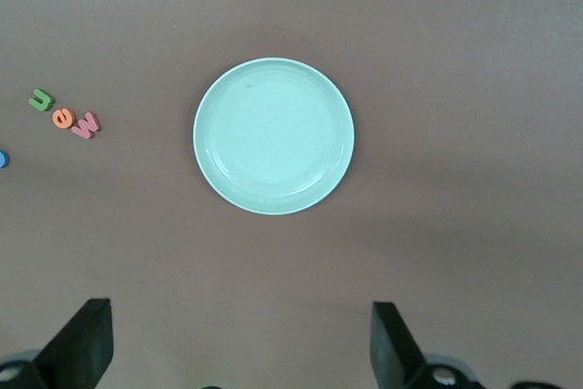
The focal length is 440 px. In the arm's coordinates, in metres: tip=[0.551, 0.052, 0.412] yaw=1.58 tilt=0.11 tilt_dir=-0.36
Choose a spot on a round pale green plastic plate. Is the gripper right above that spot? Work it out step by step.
Round pale green plastic plate: pixel (273, 126)
Going straight down, the gripper lands at: (275, 128)
Gap right in the picture ≈ -0.002 m
Gap up in the picture ≈ 0.002 m
Picture right, in the arm's axes = (cos(yaw), sin(yaw)) = (cos(1.58), sin(1.58)) = (-0.009, 1.000)
Picture up, in the arm's axes = (-sin(yaw), cos(yaw)) = (-1.000, -0.009)
Move = gap right × picture right + gap up × picture up = -0.002 × (-0.009, 1.000) + 0.002 × (-1.000, -0.009) = (-0.002, -0.002) m
New position = tip + move = (0.551, 0.052) + (-0.002, -0.002) = (0.549, 0.050) m
Distance to move = √((-0.002)² + (-0.002)²) = 0.003 m
Lined up (within 0.02 m)? 0.003 < 0.02, so yes
